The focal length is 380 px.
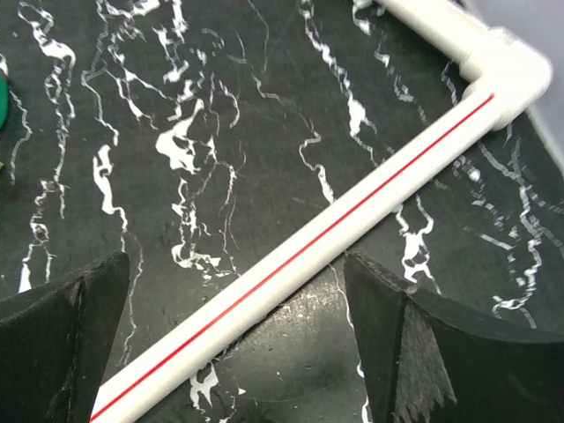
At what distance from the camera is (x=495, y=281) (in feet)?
0.747

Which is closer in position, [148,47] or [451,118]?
[451,118]

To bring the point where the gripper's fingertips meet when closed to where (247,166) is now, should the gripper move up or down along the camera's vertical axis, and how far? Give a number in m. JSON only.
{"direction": "up", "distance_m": 0.049}

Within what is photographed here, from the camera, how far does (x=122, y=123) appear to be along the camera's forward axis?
0.267 metres

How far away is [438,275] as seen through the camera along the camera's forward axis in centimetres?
22.9

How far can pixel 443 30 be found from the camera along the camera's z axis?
0.883 ft

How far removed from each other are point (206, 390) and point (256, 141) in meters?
0.158

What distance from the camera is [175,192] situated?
247 millimetres

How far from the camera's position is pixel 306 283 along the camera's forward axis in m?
0.227

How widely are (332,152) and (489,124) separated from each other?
9.5 centimetres

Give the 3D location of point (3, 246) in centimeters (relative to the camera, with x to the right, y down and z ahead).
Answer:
(-18.1, 2.3, 23.5)

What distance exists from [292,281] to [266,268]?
0.016m

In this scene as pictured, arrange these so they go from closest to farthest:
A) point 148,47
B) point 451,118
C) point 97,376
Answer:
point 97,376
point 451,118
point 148,47

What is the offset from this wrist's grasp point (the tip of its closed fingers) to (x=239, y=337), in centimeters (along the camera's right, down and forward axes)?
(-0.6, 5.3, 6.8)

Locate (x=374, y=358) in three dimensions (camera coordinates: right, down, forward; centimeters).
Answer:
(2.8, 4.4, 11.7)

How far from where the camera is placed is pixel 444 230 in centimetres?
23.8

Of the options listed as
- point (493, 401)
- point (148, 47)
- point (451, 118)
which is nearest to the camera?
point (493, 401)

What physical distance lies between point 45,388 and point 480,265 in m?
0.226

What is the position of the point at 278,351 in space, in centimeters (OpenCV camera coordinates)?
(-0.2, 7.8, 21.4)

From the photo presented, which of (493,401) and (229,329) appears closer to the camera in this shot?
(493,401)

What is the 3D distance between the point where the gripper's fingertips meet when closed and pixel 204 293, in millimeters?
87

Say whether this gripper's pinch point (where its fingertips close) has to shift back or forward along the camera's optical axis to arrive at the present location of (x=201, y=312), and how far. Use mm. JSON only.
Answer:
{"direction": "forward", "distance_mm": 51}

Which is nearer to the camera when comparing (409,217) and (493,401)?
(493,401)

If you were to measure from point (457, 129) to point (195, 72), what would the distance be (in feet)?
0.603

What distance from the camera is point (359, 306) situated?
0.132 m

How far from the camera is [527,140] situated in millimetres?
260

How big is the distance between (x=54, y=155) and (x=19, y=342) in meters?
0.222
